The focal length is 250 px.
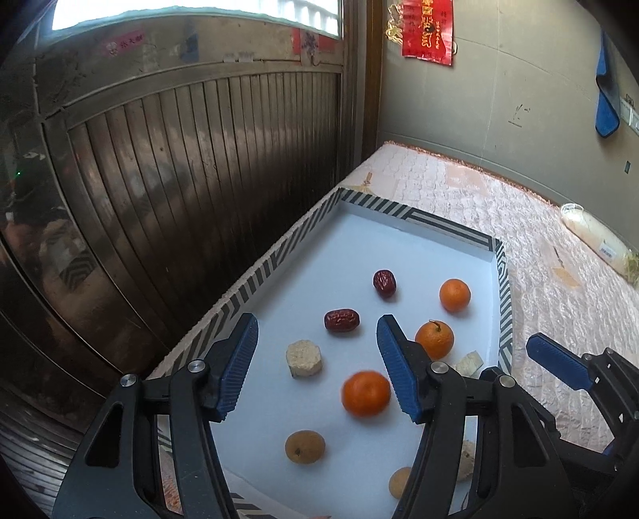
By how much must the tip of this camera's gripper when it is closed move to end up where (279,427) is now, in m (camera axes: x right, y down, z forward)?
(-0.025, 0.081, 0.012)

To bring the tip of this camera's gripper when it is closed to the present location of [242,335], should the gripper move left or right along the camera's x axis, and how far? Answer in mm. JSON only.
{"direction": "left", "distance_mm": 31}

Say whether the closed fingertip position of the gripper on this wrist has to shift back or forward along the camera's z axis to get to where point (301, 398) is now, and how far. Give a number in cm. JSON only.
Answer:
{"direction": "forward", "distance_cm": 2.8}

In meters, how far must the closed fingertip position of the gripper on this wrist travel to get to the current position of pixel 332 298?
0.096

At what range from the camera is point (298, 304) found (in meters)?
0.220

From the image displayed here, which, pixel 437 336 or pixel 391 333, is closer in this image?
pixel 391 333

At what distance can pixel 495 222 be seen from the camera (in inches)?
12.99

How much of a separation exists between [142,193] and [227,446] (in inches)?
9.86

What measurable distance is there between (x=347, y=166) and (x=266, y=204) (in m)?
0.395

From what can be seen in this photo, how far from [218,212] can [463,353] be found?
34.6 cm

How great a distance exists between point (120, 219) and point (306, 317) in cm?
21.4

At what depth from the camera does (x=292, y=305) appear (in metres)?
0.219

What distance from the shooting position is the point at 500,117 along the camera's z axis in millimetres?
508

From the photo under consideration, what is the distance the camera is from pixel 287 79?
1.131 ft

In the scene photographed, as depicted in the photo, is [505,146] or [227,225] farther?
[505,146]

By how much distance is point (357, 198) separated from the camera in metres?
0.305

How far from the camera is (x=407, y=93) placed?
0.618 meters

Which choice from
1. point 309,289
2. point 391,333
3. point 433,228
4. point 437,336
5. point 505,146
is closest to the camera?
point 391,333

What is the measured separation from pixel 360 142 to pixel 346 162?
0.283 feet

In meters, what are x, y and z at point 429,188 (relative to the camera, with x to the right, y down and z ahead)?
(0.205, -0.133, 0.401)

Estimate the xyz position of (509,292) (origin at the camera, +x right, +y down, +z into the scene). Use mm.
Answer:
(184, 29, 179)

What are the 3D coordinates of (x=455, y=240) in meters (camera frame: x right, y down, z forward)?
(0.172, -0.026, 0.269)

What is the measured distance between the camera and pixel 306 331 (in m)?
0.199

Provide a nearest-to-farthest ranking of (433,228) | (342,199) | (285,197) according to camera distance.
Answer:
(433,228)
(342,199)
(285,197)

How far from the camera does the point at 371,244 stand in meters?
0.280

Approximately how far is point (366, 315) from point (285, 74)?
1.327 feet

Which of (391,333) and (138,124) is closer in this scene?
(391,333)
